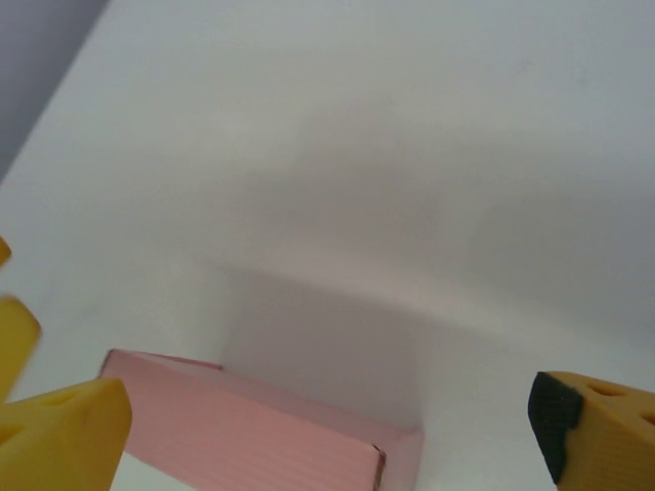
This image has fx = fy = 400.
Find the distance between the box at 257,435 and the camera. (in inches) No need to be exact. Around 6 in.
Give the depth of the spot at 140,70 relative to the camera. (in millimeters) 437 mm from the camera.
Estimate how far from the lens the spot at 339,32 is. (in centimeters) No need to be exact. Depth: 35 cm.
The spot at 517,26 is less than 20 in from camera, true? yes
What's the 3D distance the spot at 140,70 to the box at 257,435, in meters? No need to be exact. Estimated: 0.42 m.
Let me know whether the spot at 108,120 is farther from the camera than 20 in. no
